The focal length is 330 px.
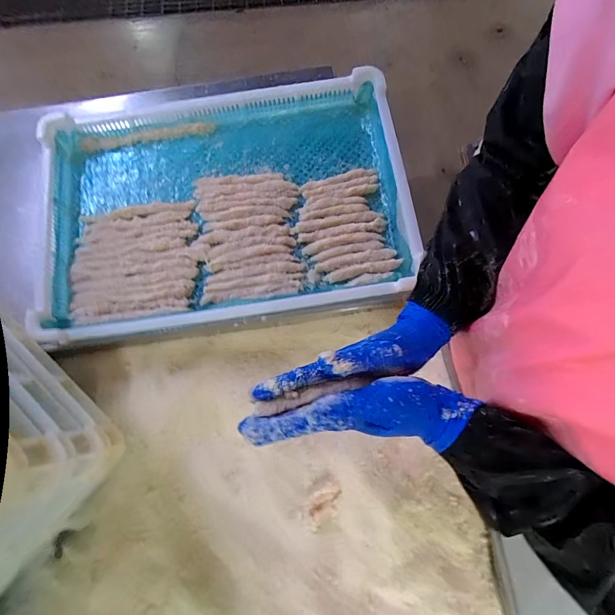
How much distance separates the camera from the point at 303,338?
0.563 m

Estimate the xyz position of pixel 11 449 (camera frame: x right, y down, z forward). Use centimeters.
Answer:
(-28.8, 13.8, 32.5)

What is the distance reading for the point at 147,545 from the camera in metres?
0.504

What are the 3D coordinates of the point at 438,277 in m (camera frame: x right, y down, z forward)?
(0.131, -0.029, 0.334)

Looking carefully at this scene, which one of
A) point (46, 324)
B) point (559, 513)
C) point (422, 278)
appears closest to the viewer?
point (559, 513)

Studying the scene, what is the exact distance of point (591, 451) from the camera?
0.222 m

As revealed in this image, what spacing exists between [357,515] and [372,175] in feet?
1.709

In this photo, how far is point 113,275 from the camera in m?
0.547

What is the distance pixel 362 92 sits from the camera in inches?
23.03

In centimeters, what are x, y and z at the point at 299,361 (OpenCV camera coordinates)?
(-1.3, 9.2, 56.6)

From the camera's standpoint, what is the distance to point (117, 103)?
76.0cm

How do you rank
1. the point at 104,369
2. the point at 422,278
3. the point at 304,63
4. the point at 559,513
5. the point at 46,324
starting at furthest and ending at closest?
1. the point at 304,63
2. the point at 104,369
3. the point at 46,324
4. the point at 422,278
5. the point at 559,513

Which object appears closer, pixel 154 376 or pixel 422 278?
pixel 422 278

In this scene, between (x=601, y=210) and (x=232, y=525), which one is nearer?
(x=601, y=210)

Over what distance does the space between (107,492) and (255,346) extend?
0.323 m

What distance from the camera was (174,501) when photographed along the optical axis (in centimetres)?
51.9

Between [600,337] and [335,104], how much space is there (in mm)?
582

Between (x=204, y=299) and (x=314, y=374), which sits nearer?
(x=314, y=374)

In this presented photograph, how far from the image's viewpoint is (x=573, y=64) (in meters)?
0.210

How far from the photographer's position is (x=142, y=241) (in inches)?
21.80

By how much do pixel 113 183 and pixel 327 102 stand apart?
410 mm

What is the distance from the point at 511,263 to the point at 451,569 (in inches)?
15.84

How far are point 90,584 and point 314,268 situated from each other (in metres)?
0.573
